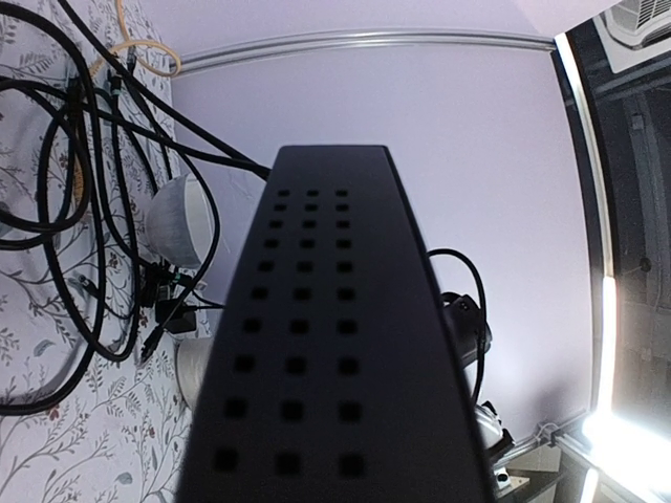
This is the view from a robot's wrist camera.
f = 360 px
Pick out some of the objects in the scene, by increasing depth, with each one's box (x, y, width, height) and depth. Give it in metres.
black cable: [69, 275, 63, 45]; 0.220 m
black cable: [0, 1, 269, 414]; 0.226 m
black cable connector: [140, 325, 25, 40]; 0.288 m
black cable connector: [127, 46, 10, 29]; 0.358 m

